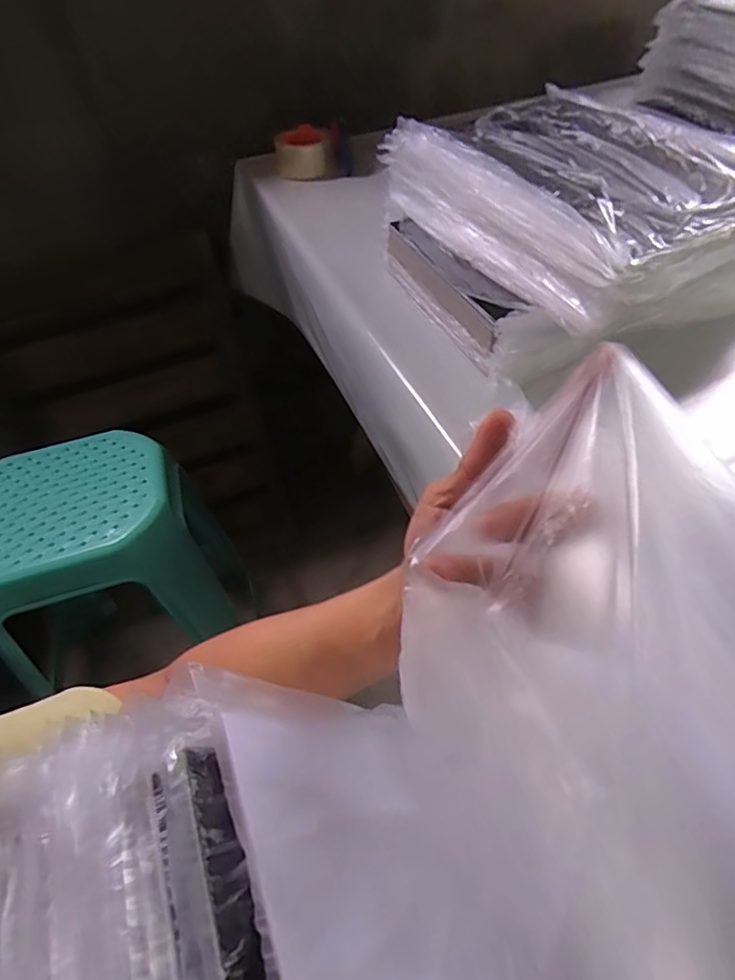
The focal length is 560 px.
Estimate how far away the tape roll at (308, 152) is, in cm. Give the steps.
Opposite edges: (274, 151), (341, 151)
Actual size ≈ 11.9 cm
Size in pixels = 341 − 274 = 67 px
Depth = focal length × actual size / size in pixels = 560 × 11.9 / 67 = 99.5 cm
